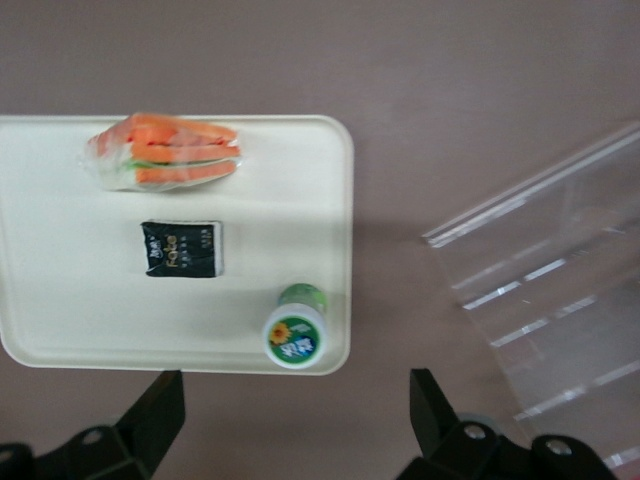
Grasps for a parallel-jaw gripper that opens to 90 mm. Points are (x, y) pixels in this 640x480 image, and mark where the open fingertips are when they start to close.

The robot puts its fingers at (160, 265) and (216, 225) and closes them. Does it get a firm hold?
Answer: No

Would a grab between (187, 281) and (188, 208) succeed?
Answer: Yes

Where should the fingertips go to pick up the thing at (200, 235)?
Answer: [[185, 209], [190, 280]]

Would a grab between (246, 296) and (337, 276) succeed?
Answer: No

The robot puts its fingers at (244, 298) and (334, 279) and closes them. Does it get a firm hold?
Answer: No

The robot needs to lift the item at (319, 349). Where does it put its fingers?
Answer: [[256, 316], [337, 336]]

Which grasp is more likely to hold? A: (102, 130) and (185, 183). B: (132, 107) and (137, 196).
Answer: B

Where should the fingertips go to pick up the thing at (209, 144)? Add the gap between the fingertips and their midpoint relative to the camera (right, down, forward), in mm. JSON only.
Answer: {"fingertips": [[137, 101], [145, 202]], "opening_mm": 80, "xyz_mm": [-149, -72, 313]}

